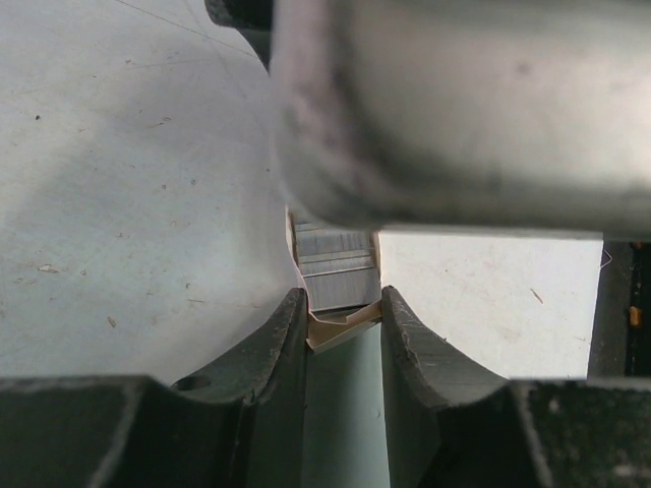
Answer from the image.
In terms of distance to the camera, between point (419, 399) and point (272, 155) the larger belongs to point (272, 155).
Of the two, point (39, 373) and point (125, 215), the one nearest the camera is point (39, 373).
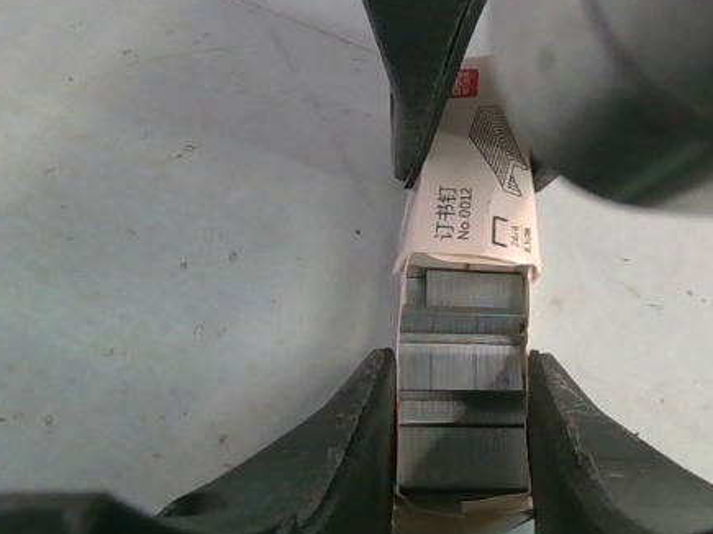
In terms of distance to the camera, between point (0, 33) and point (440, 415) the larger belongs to point (0, 33).
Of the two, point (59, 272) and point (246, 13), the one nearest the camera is point (59, 272).
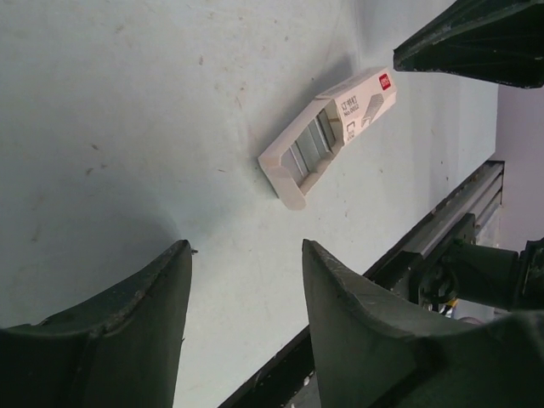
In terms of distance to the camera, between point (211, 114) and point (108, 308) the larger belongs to point (211, 114).
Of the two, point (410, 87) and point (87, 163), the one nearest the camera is point (87, 163).
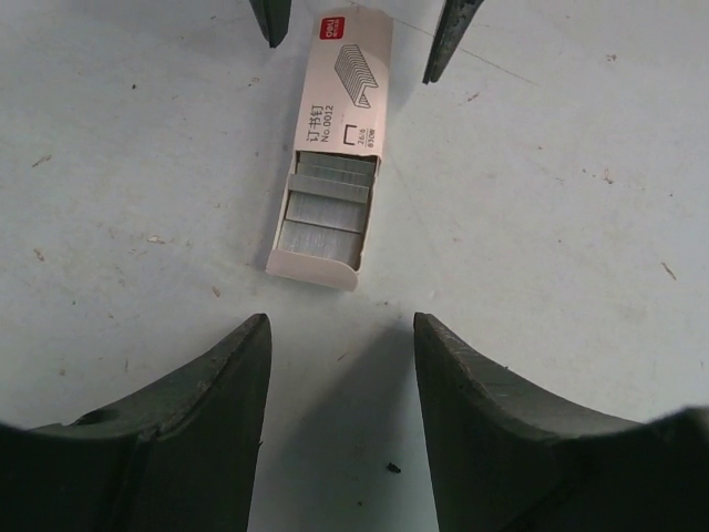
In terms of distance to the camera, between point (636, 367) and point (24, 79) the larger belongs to point (24, 79).
